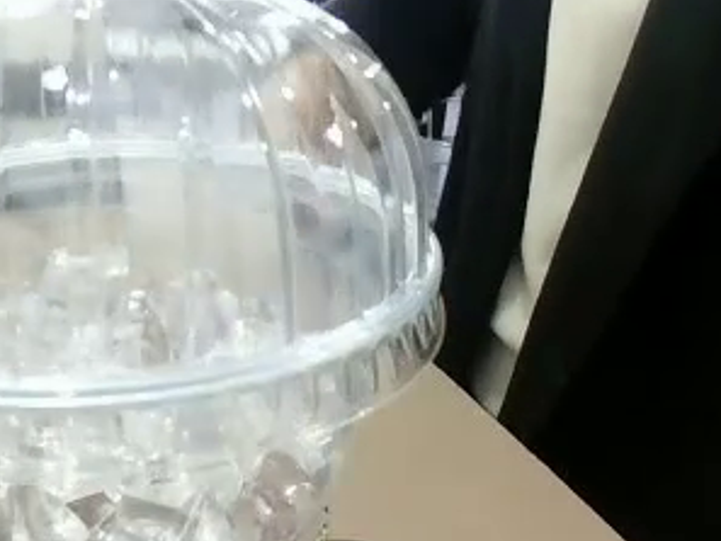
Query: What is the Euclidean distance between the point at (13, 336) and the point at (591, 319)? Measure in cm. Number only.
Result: 35.1
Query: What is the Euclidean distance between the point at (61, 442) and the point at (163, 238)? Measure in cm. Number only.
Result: 2.0
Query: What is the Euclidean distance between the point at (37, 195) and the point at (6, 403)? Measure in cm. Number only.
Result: 1.8
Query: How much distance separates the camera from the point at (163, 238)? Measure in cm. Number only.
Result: 7.5
